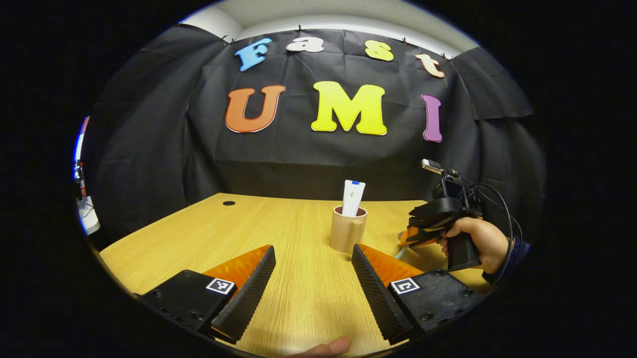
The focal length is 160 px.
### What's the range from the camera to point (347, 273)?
about 0.238 m

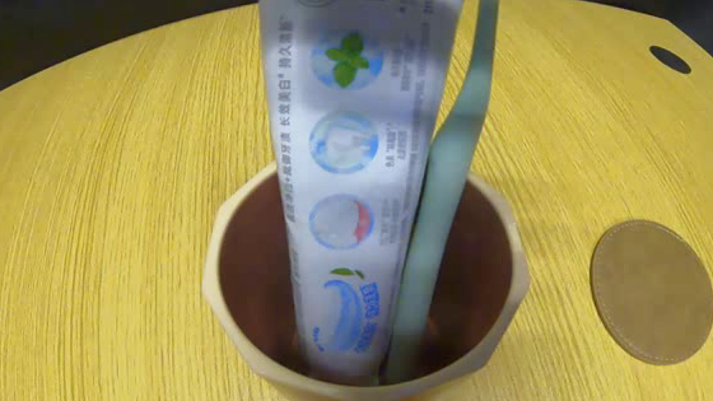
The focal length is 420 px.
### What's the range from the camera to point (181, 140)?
about 0.277 m

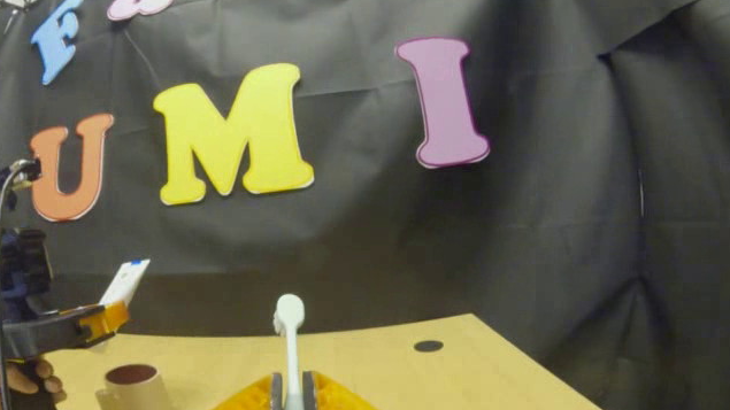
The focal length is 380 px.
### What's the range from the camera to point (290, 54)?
about 0.783 m

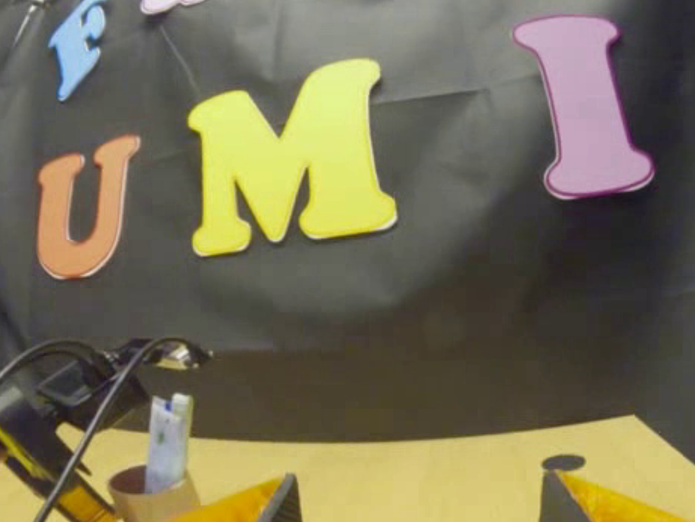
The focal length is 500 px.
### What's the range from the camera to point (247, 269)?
about 0.781 m

